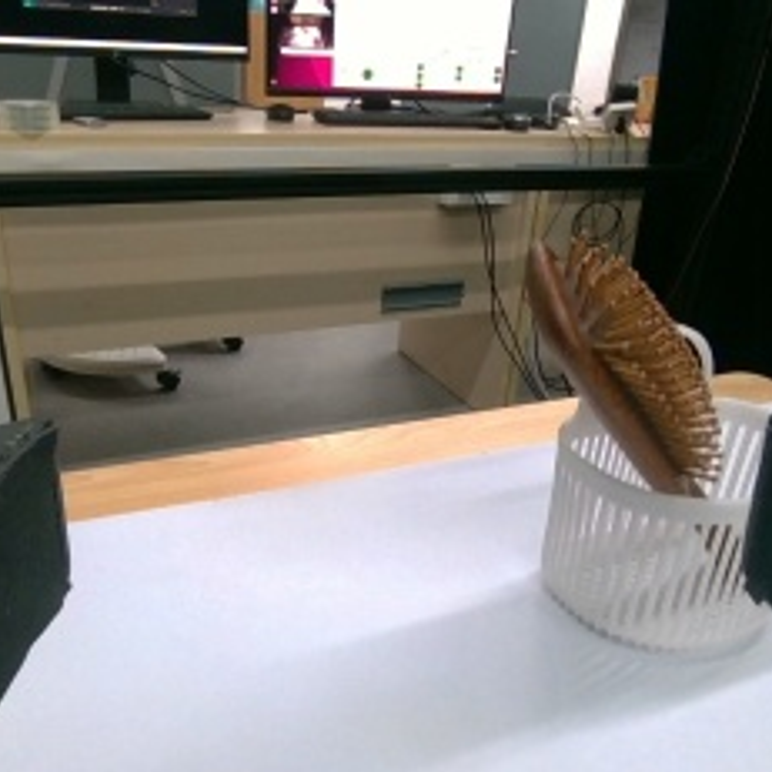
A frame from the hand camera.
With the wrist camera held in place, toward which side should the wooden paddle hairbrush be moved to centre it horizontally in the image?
left
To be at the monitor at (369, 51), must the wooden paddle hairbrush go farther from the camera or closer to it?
farther
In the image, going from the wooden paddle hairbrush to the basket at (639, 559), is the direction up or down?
down
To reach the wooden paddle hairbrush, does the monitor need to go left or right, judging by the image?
right
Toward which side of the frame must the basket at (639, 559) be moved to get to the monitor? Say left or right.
left
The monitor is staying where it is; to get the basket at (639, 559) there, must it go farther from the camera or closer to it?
farther
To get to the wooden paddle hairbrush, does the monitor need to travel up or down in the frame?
down
